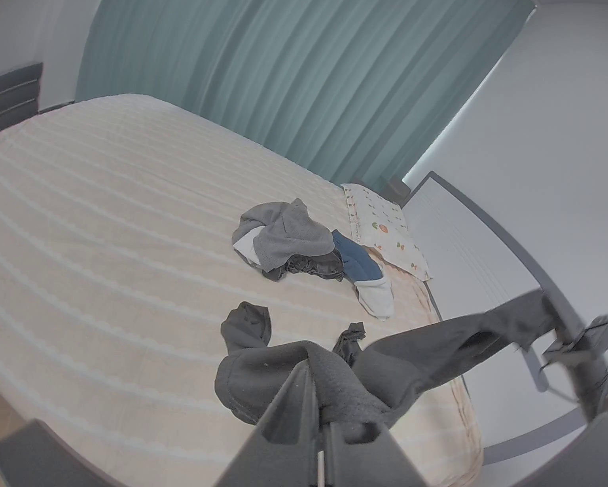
When the spot at (370, 92) and the spot at (271, 130) are compared by distance to the camera, the closer is the spot at (370, 92).
The scene depth at the spot at (159, 207) is 46.7 centimetres.
From the lens, the spot at (423, 292) is about 81.7 centimetres away.
The spot at (181, 197) sits 53.4 centimetres from the camera.
The spot at (204, 370) lies at roughly 27.6 centimetres from the camera.
The distance between the camera and the spot at (180, 127) comes out to 87.5 centimetres.
The straight-line distance between the spot at (204, 370) and the spot at (271, 130) is 158.2 centimetres.
